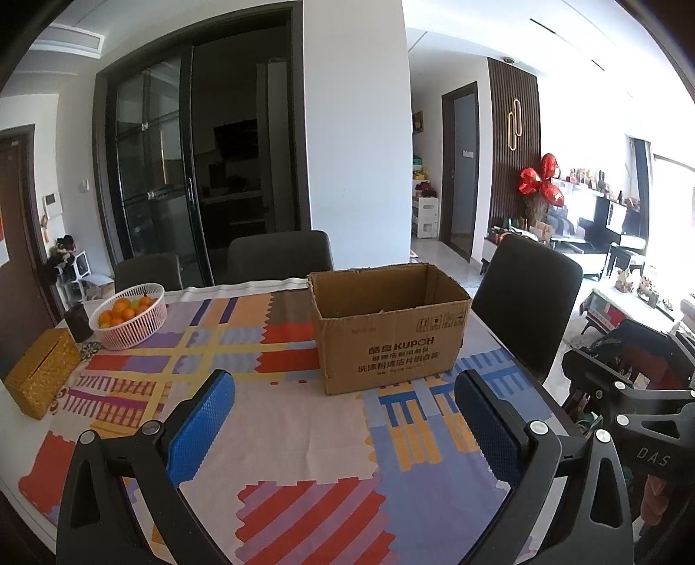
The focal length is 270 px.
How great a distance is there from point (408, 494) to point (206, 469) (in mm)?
269

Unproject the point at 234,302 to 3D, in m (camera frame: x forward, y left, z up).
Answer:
(0.694, 0.302, -0.020)

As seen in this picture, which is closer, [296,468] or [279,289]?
[296,468]

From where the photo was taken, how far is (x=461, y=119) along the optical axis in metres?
2.674

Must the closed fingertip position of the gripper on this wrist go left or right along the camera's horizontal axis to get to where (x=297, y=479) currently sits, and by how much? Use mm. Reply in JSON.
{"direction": "left", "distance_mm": 59}

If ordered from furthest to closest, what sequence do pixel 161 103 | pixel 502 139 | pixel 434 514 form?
pixel 502 139
pixel 161 103
pixel 434 514

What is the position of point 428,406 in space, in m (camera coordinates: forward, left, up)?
(0.376, -0.130, -0.173)

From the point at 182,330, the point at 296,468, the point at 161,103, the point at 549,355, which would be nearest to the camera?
the point at 296,468

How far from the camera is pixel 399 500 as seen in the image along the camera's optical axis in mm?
246

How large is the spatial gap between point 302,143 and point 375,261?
32.76 inches

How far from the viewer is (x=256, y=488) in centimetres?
26.0

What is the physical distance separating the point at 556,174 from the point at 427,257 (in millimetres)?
1884

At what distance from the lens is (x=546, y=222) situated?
2226mm

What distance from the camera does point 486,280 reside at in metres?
0.894

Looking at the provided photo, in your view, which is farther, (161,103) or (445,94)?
(445,94)

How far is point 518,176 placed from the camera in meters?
2.087

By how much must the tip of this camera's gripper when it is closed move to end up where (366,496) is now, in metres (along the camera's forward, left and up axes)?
(0.124, -0.027, -0.208)

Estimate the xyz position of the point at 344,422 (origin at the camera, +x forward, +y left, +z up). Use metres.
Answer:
(0.361, 0.000, -0.186)

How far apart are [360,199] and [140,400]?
4.584 feet

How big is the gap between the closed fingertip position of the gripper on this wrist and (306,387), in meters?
0.324

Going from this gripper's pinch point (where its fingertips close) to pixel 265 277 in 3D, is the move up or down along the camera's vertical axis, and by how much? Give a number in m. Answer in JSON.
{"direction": "up", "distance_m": 0.097}

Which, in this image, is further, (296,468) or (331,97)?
(331,97)

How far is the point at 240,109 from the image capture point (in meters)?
1.379

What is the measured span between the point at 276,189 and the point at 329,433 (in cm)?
154.6

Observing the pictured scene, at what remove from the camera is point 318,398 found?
404 millimetres

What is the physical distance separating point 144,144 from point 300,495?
6.658 feet

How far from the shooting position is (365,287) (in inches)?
19.03
